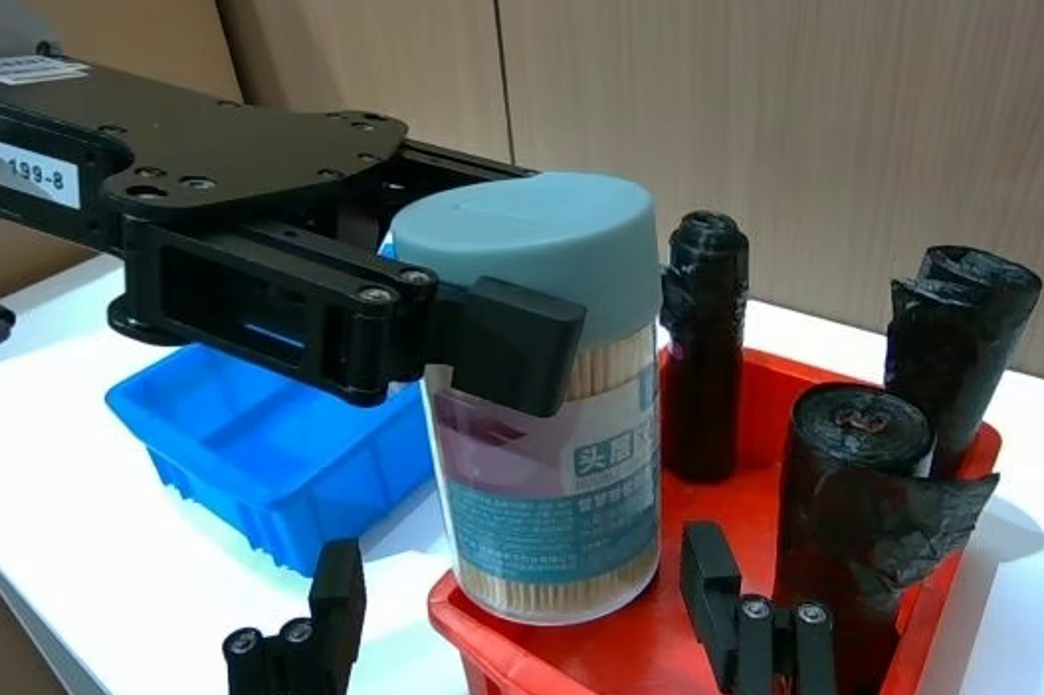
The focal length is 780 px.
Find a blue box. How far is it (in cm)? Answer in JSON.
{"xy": [232, 432], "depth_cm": 55.3}
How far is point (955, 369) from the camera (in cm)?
33.6
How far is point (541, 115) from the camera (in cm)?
69.2
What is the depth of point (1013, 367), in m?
0.530
